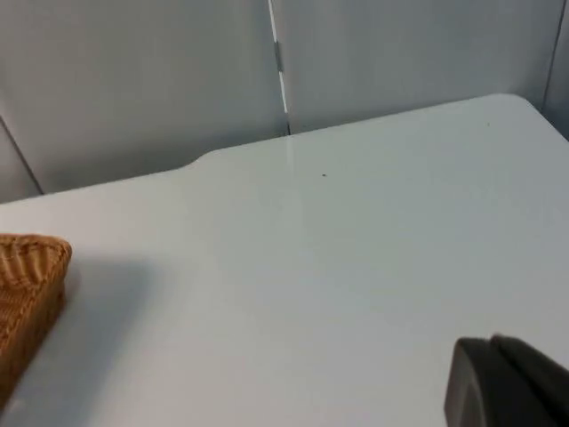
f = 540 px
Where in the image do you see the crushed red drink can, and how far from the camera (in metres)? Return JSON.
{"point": null, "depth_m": null}
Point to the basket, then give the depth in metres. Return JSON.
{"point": [27, 268], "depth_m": 0.648}
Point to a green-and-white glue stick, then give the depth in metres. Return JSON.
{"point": null, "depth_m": null}
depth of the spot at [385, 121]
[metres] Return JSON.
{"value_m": 0.856}
